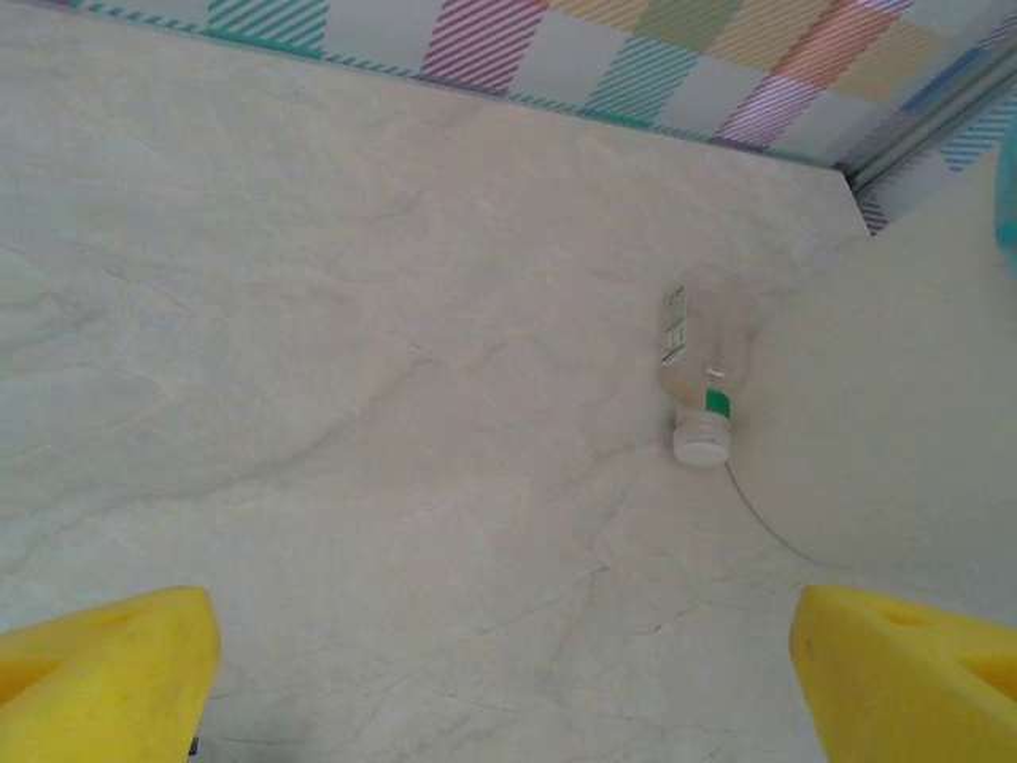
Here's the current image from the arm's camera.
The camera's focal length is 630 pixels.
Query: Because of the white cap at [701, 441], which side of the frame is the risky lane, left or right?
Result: Right
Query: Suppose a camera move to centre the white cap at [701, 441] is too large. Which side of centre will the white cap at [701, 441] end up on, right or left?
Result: Left
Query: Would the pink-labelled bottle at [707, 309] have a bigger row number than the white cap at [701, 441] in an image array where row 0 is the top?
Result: No
